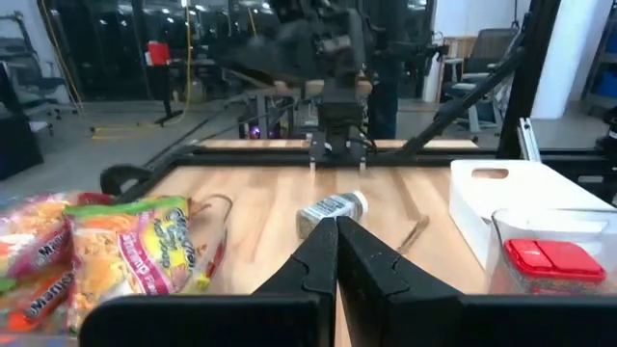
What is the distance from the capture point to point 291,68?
0.324m

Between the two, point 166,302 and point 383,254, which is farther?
point 383,254

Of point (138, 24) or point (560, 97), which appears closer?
point (560, 97)

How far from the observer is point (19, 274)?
0.788 ft

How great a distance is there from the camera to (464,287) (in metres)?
0.355

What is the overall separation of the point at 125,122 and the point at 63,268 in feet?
15.715

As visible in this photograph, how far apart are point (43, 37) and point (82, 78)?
0.650 meters

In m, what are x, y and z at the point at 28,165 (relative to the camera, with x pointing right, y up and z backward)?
(-2.731, 0.109, -2.990)

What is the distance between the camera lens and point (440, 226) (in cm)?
46.8

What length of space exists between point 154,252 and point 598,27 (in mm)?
5207

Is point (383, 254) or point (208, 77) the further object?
point (208, 77)

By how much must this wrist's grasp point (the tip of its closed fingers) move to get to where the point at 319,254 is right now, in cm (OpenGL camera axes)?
(-0.8, 0.0, 3.4)

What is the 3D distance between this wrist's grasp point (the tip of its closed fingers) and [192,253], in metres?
0.204

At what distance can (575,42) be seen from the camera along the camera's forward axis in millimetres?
3435

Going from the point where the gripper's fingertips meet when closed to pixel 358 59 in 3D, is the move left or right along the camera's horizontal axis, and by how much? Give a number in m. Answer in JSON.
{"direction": "right", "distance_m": 0.039}

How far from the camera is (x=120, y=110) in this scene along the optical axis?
492.5 centimetres

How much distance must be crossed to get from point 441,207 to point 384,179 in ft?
0.444

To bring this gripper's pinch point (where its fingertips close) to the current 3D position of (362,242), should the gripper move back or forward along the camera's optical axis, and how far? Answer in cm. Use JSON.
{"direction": "back", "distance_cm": 2.6}

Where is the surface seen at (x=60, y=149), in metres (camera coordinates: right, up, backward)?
(-2.835, 0.302, -3.498)

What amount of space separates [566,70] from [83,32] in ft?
20.764

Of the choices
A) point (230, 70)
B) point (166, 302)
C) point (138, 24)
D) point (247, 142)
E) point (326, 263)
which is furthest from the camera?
point (138, 24)

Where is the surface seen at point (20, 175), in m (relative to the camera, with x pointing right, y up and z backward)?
(-2.682, 0.006, -2.858)

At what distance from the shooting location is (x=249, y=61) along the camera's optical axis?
30.3 centimetres

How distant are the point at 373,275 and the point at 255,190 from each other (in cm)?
54.2

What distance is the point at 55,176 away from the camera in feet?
9.250

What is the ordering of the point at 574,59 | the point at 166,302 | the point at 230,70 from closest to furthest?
the point at 166,302
the point at 230,70
the point at 574,59

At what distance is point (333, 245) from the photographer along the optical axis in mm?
81
